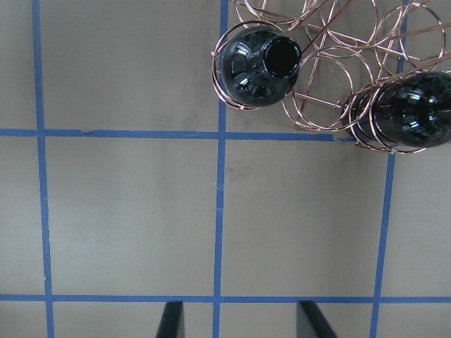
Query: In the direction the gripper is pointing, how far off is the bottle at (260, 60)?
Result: about 96 mm
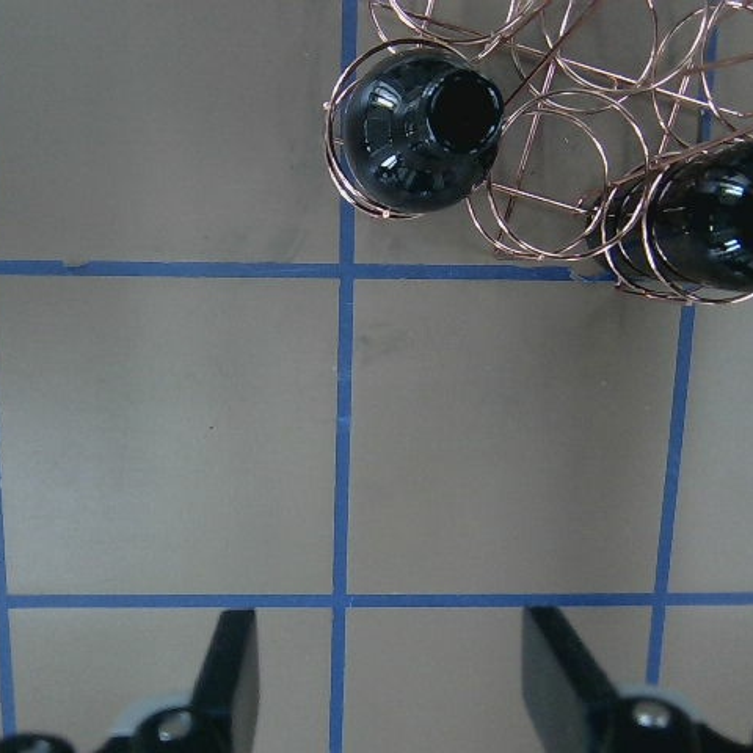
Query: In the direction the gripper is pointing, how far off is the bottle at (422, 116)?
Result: about 95 mm
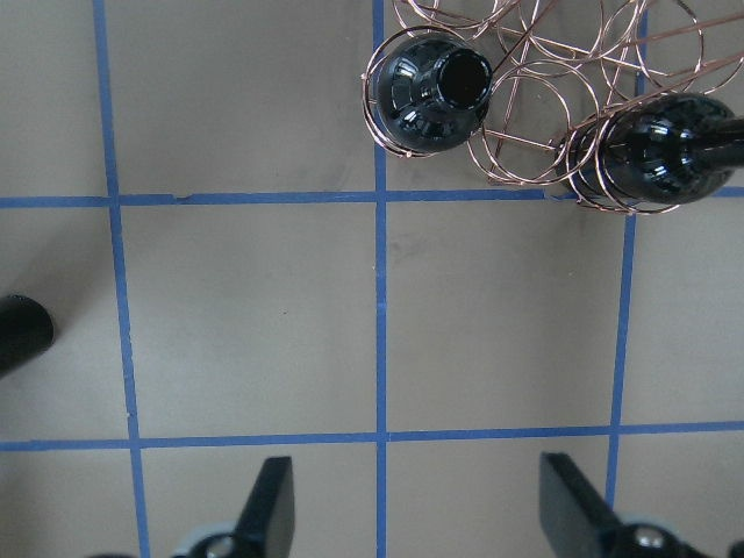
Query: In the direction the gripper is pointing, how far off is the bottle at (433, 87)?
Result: about 104 mm
